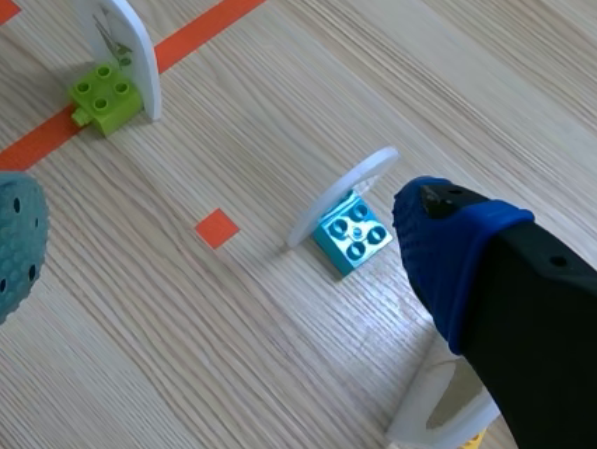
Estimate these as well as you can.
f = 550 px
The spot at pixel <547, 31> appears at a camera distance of 0.43 m.
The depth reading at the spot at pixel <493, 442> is 0.32 m.
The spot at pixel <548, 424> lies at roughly 0.09 m from the camera.
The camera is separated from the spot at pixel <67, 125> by 0.34 m.
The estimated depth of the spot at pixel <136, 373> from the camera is 0.30 m.
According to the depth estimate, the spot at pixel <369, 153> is 0.36 m from the camera.
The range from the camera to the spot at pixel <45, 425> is 0.28 m.
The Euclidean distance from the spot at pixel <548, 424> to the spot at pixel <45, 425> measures 0.27 m.
